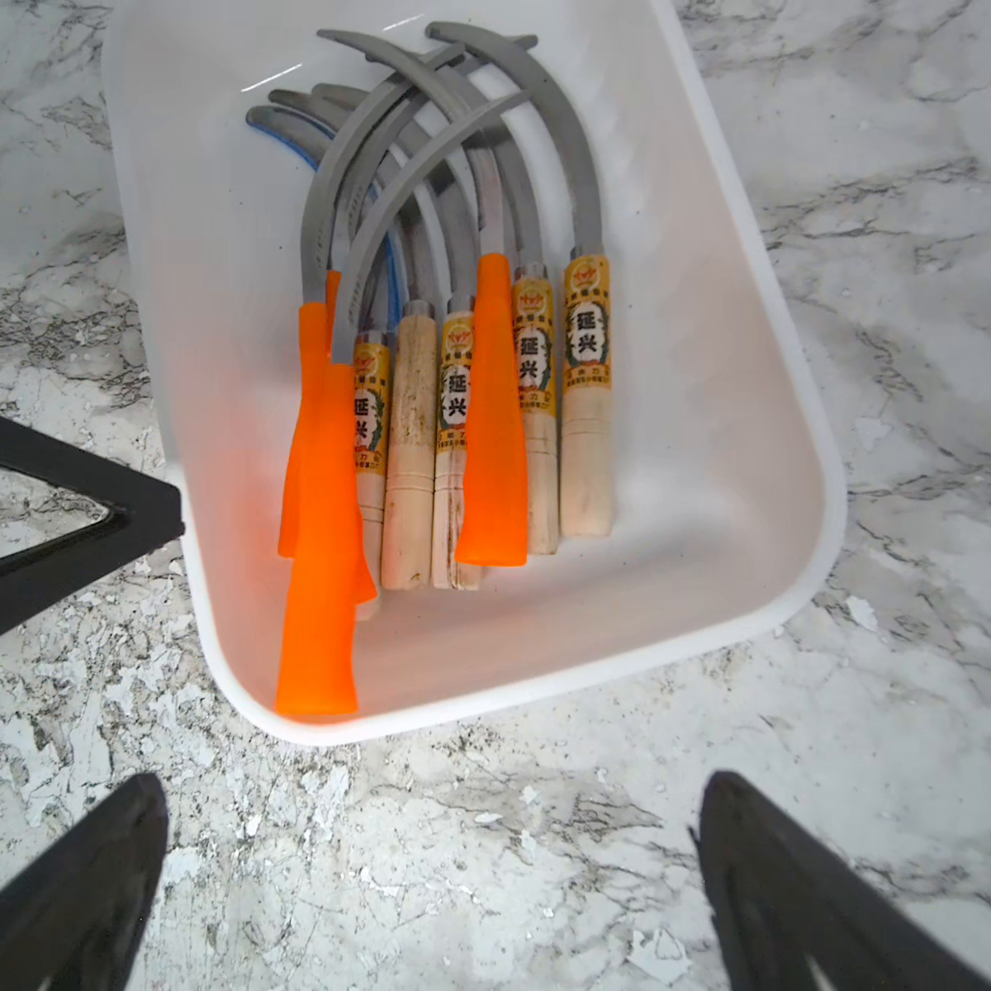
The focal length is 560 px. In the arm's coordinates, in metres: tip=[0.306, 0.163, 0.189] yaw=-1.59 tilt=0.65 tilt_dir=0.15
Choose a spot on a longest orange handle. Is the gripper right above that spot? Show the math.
Longest orange handle: pixel (317, 602)
Where the gripper would land: (457, 697)
Offset right in the image ≈ -0.060 m
Offset up in the image ≈ 0.031 m
Image right, in the arm's axes = (cos(yaw), sin(yaw)) = (cos(-1.59), sin(-1.59)) = (-0.019, -1.000)
Image up, in the arm's axes = (-sin(yaw), cos(yaw)) = (1.000, -0.019)
Move = offset right × image right + offset up × image up = -0.060 × (-0.019, -1.000) + 0.031 × (1.000, -0.019) = (0.032, 0.059) m
Goal = tip + move = (0.306, 0.163) + (0.032, 0.059) = (0.338, 0.222) m
Distance to move = √(0.032² + 0.059²) = 0.067 m
Lined up (within 0.02 m)? 0.067 ≥ 0.02, so no
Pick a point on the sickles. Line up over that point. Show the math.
Sickles: pixel (447, 402)
Where the gripper would land: (457, 697)
Offset right in the image ≈ -0.007 m
Offset up in the image ≈ 0.120 m
Image right, in the arm's axes = (cos(yaw), sin(yaw)) = (cos(-1.59), sin(-1.59)) = (-0.019, -1.000)
Image up, in the arm's axes = (-sin(yaw), cos(yaw)) = (1.000, -0.019)
Move = offset right × image right + offset up × image up = -0.007 × (-0.019, -1.000) + 0.120 × (1.000, -0.019) = (0.120, 0.005) m
Goal = tip + move = (0.306, 0.163) + (0.120, 0.005) = (0.426, 0.168) m
Distance to move = √(0.120² + 0.005²) = 0.120 m
Lined up to begin with (within 0.02 m)? 0.120 ≥ 0.02, so no
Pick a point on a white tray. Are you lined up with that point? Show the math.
White tray: pixel (704, 445)
Where the gripper would land: (457, 697)
Offset right in the image ≈ 0.118 m
Offset up in the image ≈ 0.103 m
Image right, in the arm's axes = (cos(yaw), sin(yaw)) = (cos(-1.59), sin(-1.59)) = (-0.019, -1.000)
Image up, in the arm's axes = (-sin(yaw), cos(yaw)) = (1.000, -0.019)
Move = offset right × image right + offset up × image up = 0.118 × (-0.019, -1.000) + 0.103 × (1.000, -0.019) = (0.101, -0.120) m
Goal = tip + move = (0.306, 0.163) + (0.101, -0.120) = (0.407, 0.043) m
Distance to move = √(0.101² + (-0.120)²) = 0.157 m
Lined up (within 0.02 m)? 0.157 ≥ 0.02, so no
